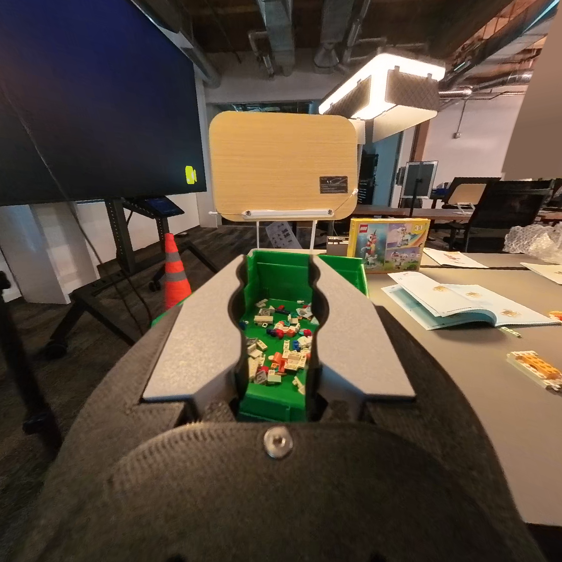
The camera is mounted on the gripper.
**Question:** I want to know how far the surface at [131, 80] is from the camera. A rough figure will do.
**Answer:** 129 cm

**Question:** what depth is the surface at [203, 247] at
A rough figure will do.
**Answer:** 381 cm

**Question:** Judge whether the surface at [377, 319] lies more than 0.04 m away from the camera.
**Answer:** yes

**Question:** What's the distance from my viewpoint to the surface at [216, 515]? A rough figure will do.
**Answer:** 4 cm

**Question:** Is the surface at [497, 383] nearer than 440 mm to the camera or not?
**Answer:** yes

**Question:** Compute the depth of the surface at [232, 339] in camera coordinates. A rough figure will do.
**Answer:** 8 cm

